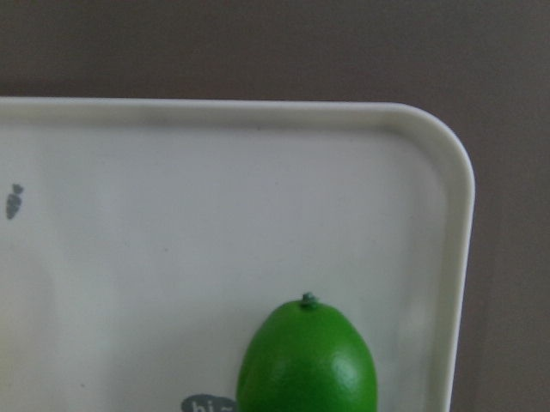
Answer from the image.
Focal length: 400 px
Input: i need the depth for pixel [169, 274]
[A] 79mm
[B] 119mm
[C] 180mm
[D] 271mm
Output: C
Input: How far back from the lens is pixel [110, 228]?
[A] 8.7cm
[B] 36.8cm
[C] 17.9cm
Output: C
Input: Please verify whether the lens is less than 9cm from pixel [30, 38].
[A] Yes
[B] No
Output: B
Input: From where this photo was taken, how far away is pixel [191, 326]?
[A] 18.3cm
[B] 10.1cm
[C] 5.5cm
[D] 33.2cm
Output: A
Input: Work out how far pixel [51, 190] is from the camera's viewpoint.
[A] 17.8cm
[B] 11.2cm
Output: A
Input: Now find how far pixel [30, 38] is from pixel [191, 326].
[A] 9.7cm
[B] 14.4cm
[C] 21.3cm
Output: B
